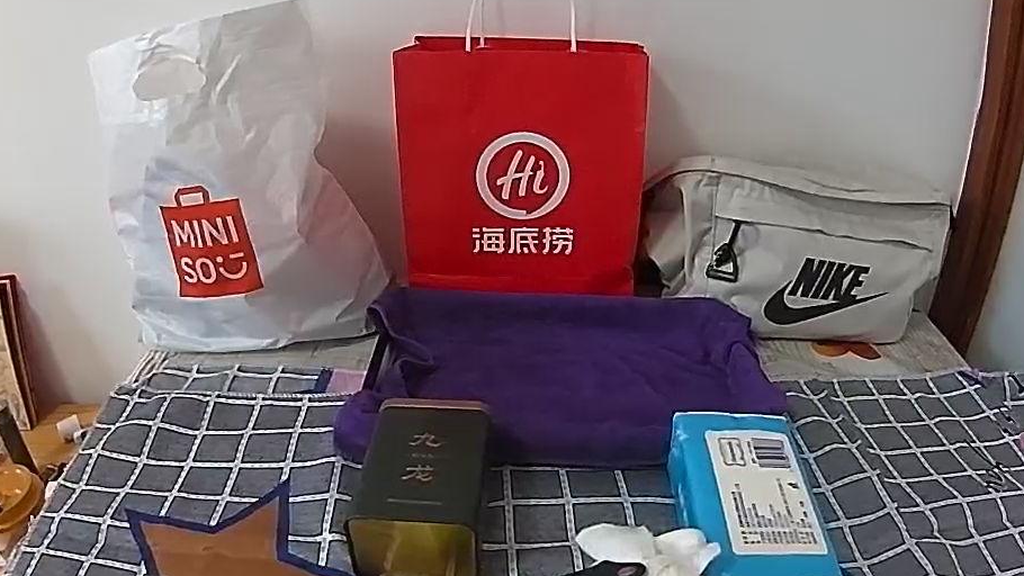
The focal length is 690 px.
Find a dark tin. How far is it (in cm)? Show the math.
Location: (420, 491)
Edge pixels: (354, 488), (482, 498)
Apparent span = √((482 − 354)² + (498 − 488)²) = 128 px
Real span ≈ 7.9 cm
Depth = focal length × real span ÷ apparent span = 690 × 7.9 ÷ 128 = 42.6 cm
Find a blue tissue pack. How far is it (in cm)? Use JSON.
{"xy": [752, 496], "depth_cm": 41.7}
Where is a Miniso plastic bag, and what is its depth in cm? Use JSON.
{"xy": [223, 192], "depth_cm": 52.7}
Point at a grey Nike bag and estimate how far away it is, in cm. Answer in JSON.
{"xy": [802, 249], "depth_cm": 63.5}
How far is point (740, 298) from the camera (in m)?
0.662
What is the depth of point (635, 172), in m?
0.614
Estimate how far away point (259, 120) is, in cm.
50.9
